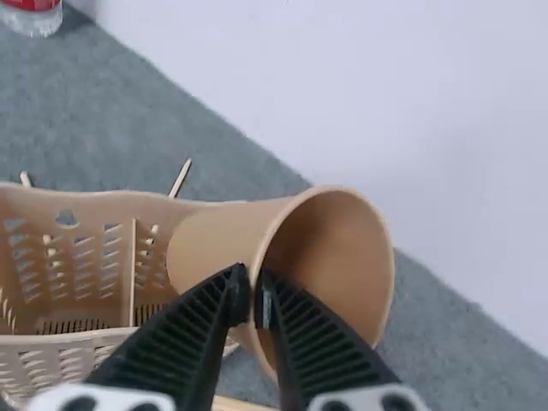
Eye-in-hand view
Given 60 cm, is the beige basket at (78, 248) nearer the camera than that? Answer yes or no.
yes
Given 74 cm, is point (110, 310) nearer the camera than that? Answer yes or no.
yes
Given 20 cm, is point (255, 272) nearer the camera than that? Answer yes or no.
yes
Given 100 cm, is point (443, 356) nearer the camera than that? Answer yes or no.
yes
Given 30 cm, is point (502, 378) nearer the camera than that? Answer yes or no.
no
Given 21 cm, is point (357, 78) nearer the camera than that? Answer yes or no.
no
